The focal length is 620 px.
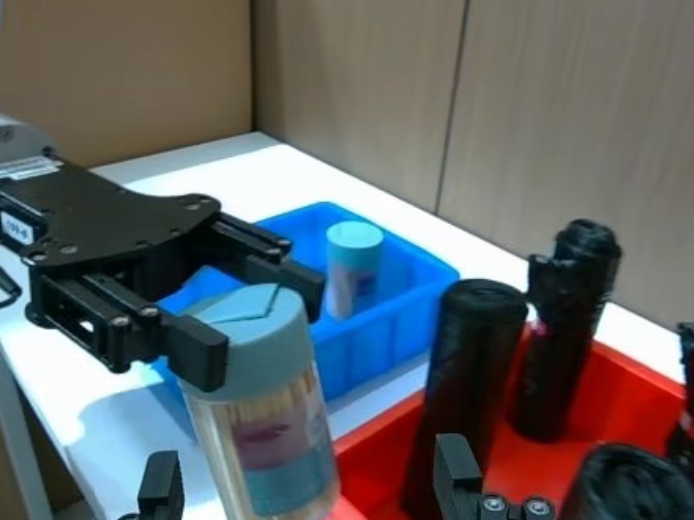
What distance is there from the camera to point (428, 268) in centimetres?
53.6

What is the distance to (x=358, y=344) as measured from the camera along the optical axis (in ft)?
1.54

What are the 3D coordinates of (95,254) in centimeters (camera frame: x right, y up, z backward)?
(-8.4, 0.2, -20.1)

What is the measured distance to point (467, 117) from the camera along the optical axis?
2.293 ft

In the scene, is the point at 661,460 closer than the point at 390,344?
Yes

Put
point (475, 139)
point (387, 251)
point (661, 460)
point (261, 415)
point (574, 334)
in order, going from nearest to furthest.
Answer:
point (261, 415) → point (661, 460) → point (574, 334) → point (387, 251) → point (475, 139)

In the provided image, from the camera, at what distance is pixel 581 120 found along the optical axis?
603 mm

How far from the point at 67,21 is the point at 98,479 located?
58.7 cm

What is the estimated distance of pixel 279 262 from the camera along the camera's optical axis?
234mm

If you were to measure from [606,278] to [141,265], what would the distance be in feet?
0.95

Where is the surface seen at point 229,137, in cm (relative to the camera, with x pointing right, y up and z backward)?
(-18.7, 19.4, -97.5)

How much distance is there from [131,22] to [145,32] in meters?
0.02

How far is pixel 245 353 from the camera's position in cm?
19.1

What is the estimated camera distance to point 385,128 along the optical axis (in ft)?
2.62

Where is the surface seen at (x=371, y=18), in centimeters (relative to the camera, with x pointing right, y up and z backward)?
(2.9, 29.3, -75.8)

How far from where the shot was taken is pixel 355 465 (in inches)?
14.07

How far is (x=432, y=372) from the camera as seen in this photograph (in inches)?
13.17

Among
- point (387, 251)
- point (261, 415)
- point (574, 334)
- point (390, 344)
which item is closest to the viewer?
point (261, 415)

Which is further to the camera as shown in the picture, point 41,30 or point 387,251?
point 41,30

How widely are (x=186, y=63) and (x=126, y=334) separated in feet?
2.55

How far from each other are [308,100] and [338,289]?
0.43 m

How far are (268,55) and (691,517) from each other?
84.9 centimetres

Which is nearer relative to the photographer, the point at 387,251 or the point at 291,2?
the point at 387,251
